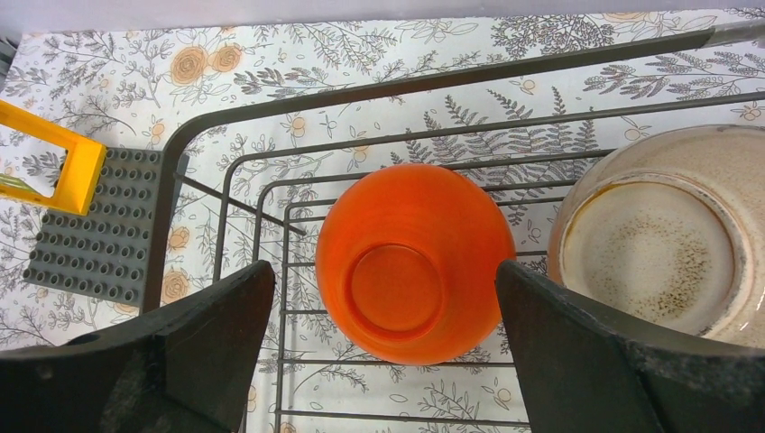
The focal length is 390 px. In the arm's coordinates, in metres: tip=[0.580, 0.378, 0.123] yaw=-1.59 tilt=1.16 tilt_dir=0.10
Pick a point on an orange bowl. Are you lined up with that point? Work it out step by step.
Orange bowl: at (415, 238)
Spot straight below the gripper: (398, 276)
Error right in the picture ~ 0.008 m
Error up in the picture ~ 0.016 m
Picture right, in the arm's axes = (cos(yaw), sin(yaw)) = (cos(-1.59), sin(-1.59)) = (-0.019, -1.000)
Picture up, in the arm's axes = (-sin(yaw), cos(yaw)) = (1.000, -0.019)
Move = error right * picture right + error up * picture up = 0.008 * (-0.019, -1.000) + 0.016 * (1.000, -0.019) = (0.016, -0.008) m
New position = tip + move = (0.580, 0.378) + (0.016, -0.008) = (0.596, 0.370) m
Distance to move = sqrt(0.016**2 + (-0.008)**2) = 0.018 m
Lined up (within 0.02 m)? 0.018 < 0.02, so yes
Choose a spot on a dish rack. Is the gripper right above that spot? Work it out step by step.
Dish rack: at (737, 32)
Spot straight below the gripper: (398, 276)
Error right in the picture ~ 0.135 m
Error up in the picture ~ 0.086 m
Picture right, in the arm's axes = (cos(yaw), sin(yaw)) = (cos(-1.59), sin(-1.59)) = (-0.019, -1.000)
Picture up, in the arm's axes = (-sin(yaw), cos(yaw)) = (1.000, -0.019)
Move = error right * picture right + error up * picture up = 0.135 * (-0.019, -1.000) + 0.086 * (1.000, -0.019) = (0.083, -0.137) m
New position = tip + move = (0.580, 0.378) + (0.083, -0.137) = (0.663, 0.241) m
Distance to move = sqrt(0.083**2 + (-0.137)**2) = 0.160 m
Lined up (within 0.02 m)? 0.160 >= 0.02, so no
